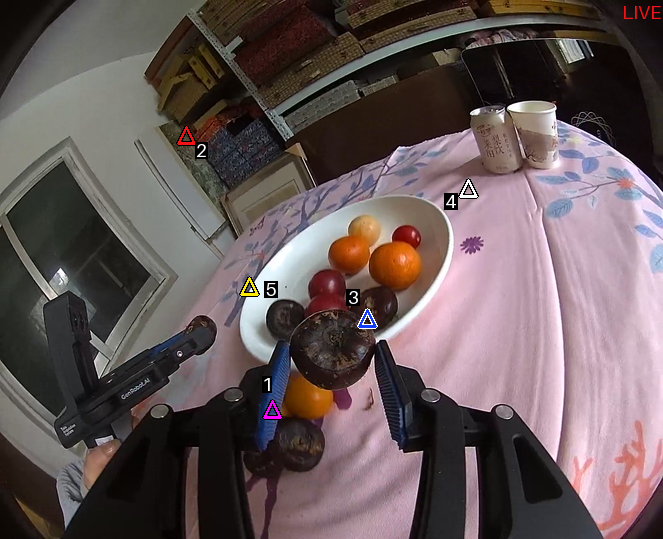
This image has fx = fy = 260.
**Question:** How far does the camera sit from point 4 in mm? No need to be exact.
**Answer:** 292 millimeters.

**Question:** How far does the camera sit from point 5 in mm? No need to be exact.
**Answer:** 431 millimeters.

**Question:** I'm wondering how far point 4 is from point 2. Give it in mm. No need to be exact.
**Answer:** 1716 millimeters.

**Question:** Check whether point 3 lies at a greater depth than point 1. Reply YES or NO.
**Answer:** YES.

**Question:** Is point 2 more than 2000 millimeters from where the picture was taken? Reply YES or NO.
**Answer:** NO.

